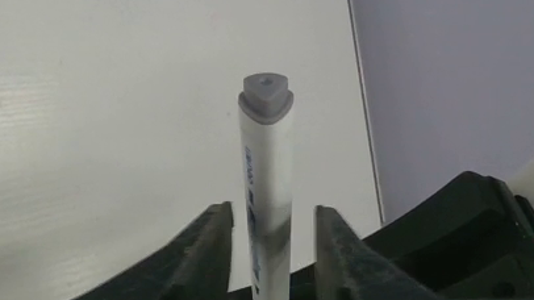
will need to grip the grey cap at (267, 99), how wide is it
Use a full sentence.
Side to side, the width of the grey cap at (267, 99) is about 13 mm.
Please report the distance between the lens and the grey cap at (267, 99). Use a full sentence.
From the lens, the grey cap at (267, 99) is about 116 mm away.
